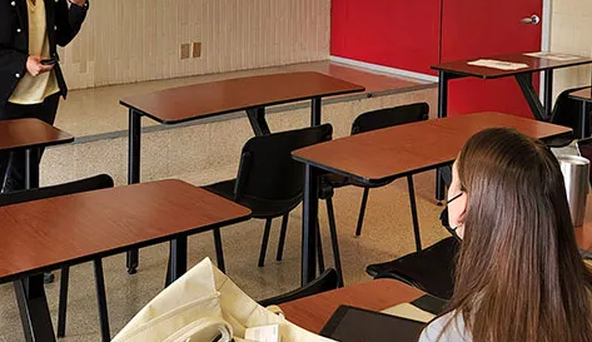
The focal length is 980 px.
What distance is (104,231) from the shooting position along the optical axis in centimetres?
252

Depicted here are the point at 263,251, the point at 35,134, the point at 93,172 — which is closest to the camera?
the point at 35,134

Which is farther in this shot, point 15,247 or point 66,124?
point 66,124

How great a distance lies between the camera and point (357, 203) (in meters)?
5.28

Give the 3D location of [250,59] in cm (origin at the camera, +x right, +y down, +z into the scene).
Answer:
(-37, -91, 796)

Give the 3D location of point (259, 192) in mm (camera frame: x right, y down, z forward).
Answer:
(-138, 81, 3756)

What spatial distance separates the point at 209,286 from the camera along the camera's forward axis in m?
1.59

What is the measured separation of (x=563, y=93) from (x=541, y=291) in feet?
11.6

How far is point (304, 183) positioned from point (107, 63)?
3.89 metres

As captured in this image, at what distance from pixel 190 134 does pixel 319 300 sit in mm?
3587

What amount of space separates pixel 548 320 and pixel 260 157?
7.62 ft

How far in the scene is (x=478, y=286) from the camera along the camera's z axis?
1.45 meters

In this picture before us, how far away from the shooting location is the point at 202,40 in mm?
7598

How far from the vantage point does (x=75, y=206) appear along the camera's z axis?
2.73 m

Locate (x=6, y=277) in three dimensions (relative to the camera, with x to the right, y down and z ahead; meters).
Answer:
(-0.64, 0.23, 2.19)

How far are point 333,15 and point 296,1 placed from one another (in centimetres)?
42

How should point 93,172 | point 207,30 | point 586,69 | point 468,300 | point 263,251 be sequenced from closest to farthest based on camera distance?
point 468,300
point 263,251
point 93,172
point 586,69
point 207,30

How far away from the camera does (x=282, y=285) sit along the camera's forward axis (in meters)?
4.13

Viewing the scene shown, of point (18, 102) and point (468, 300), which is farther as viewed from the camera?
point (18, 102)

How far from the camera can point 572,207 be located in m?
2.55

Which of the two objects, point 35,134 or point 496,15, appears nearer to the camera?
point 35,134

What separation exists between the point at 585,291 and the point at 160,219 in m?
1.41

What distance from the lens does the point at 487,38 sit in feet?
23.0
